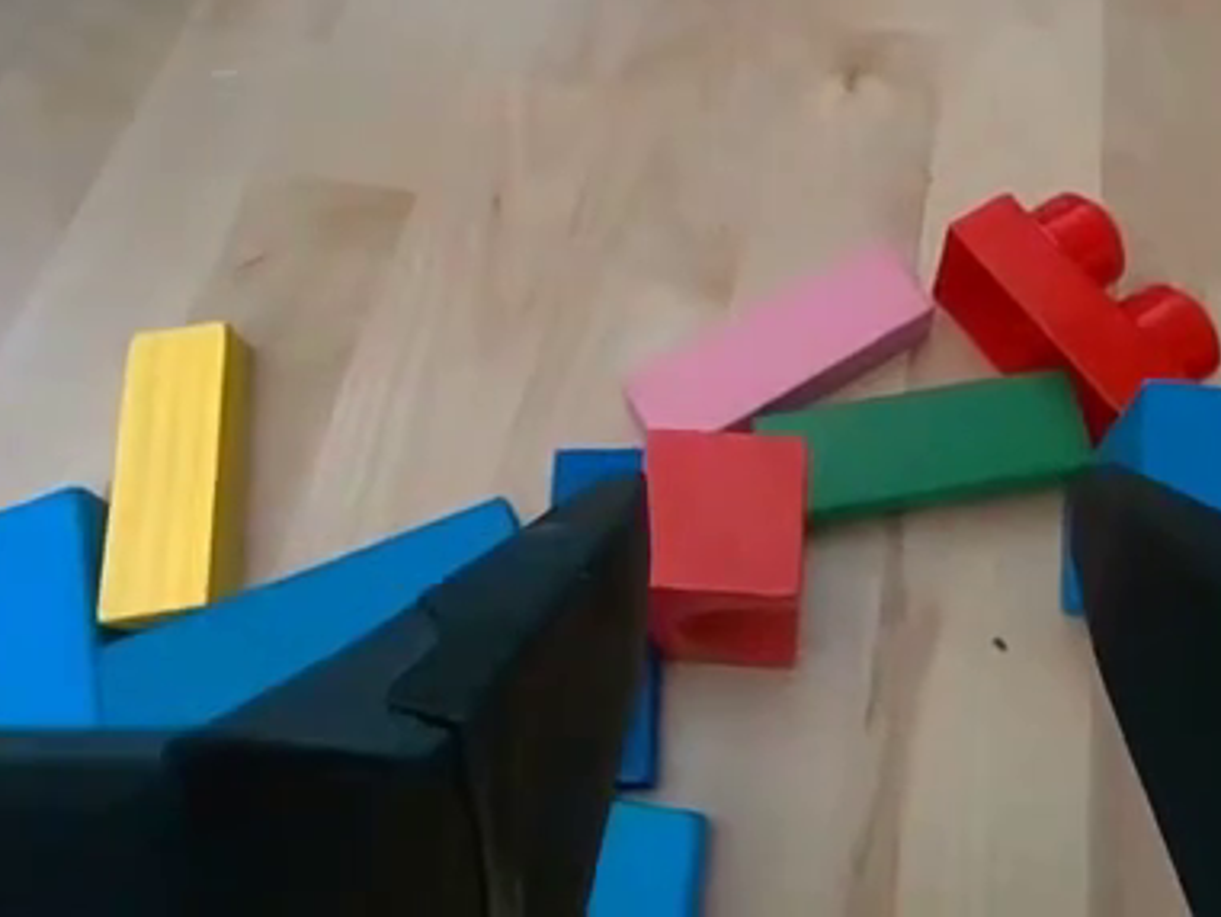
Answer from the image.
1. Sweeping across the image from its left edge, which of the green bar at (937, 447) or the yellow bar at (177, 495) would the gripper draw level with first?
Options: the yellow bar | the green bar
the yellow bar
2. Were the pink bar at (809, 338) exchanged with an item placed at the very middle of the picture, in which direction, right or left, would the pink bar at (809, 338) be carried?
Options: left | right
left
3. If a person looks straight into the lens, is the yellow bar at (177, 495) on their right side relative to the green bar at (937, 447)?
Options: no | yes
yes
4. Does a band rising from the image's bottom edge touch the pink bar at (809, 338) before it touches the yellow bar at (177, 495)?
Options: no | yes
no
